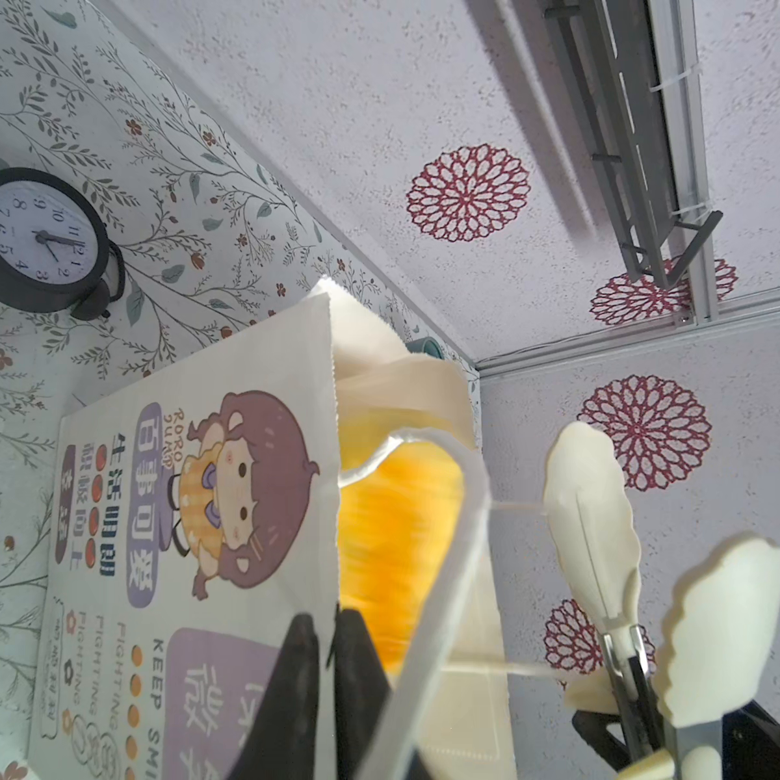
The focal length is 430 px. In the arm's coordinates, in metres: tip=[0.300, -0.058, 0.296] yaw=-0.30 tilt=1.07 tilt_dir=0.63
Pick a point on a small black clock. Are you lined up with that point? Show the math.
Small black clock: pixel (31, 239)
Where the gripper would land if lowered straight down: (328, 638)
Gap right in the picture ≈ -0.021 m
Gap up in the picture ≈ 0.208 m
Picture right, in the arm's axes = (cos(yaw), sin(yaw)) = (cos(-0.30), sin(-0.30)) = (0.955, -0.296)
Picture up, in the arm's axes = (-sin(yaw), cos(yaw)) = (0.296, 0.955)
Move = gap right · picture right + gap up · picture up = -0.021 · (0.955, -0.296) + 0.208 · (0.296, 0.955) = (0.042, 0.205) m
Goal = tip + move = (0.300, -0.058) + (0.042, 0.205) = (0.342, 0.147) m
Length of the move = √(0.042² + 0.205²) = 0.209 m
Lined up (within 0.02 m)? 0.209 ≥ 0.02, so no
